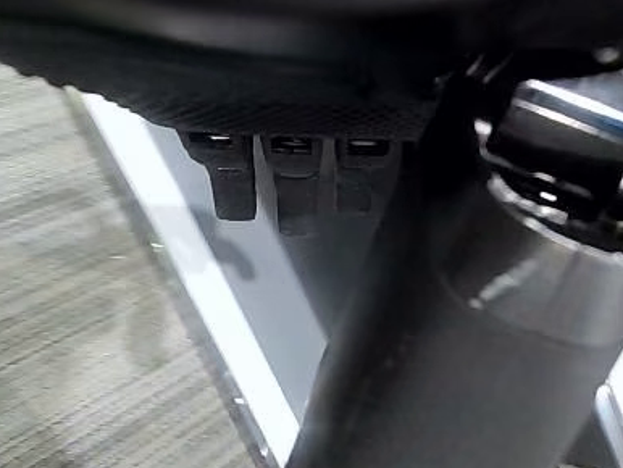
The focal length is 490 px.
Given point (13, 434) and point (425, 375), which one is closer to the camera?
point (425, 375)

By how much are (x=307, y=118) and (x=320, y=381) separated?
50 millimetres

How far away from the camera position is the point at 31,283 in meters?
0.594

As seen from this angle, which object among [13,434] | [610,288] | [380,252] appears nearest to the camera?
[610,288]

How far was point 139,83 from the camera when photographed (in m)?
0.067

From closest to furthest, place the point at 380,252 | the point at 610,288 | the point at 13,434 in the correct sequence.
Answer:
1. the point at 610,288
2. the point at 380,252
3. the point at 13,434

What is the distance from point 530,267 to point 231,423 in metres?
0.678

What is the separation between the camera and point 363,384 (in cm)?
8.0

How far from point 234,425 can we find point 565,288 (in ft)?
2.234

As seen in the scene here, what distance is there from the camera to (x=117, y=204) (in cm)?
64.0

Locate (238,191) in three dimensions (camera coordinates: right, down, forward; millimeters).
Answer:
(-21, -12, 143)

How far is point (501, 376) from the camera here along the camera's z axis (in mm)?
68

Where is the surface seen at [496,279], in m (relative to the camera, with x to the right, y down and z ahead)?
(0.025, 0.006, 0.063)

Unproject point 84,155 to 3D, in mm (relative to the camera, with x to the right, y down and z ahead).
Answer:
(-276, -96, 629)

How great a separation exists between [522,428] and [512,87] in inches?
1.94

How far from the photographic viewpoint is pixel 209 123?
0.084 m

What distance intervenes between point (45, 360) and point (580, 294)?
643 millimetres

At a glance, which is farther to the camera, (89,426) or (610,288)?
(89,426)

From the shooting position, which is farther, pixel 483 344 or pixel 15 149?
pixel 15 149

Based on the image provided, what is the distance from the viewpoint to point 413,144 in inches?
3.23

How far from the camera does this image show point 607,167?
6.3 cm

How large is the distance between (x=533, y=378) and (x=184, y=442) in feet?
2.168

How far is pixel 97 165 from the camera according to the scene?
634mm
